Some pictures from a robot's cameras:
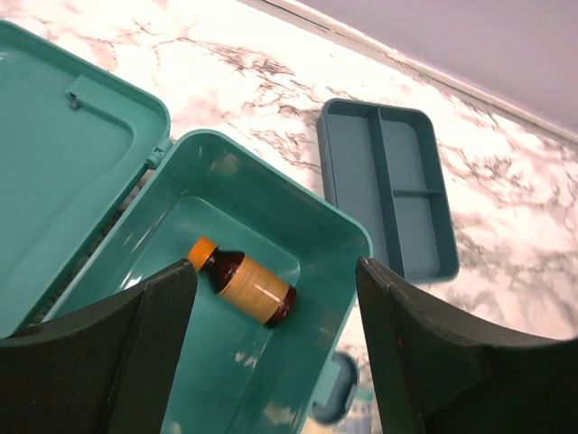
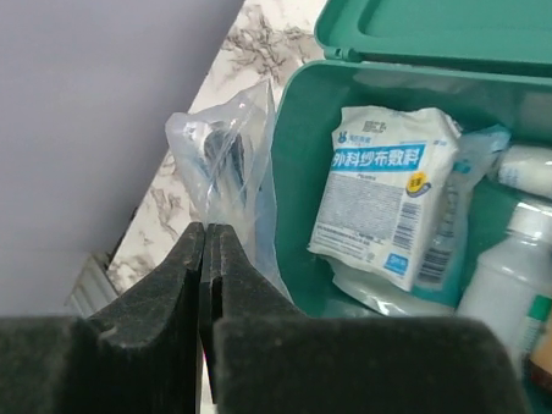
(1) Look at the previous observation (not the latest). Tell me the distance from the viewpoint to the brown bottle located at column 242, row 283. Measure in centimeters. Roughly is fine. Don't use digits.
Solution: thirty centimetres
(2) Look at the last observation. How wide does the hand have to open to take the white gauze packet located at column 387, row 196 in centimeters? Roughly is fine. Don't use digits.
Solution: eight centimetres
